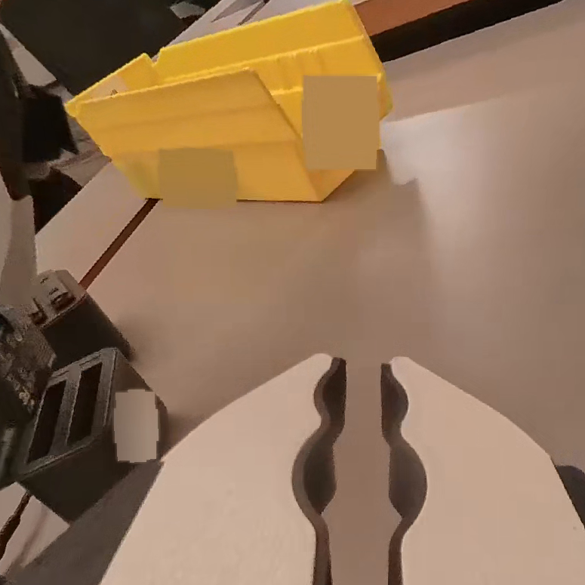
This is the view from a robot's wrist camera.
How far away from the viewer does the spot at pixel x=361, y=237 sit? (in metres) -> 0.409
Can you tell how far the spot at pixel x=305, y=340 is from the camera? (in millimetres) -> 340
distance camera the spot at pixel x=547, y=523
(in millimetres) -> 76
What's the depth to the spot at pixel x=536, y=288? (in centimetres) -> 28.9
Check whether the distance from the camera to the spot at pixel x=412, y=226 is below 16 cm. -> No.
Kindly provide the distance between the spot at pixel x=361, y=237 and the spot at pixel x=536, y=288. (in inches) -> 5.7
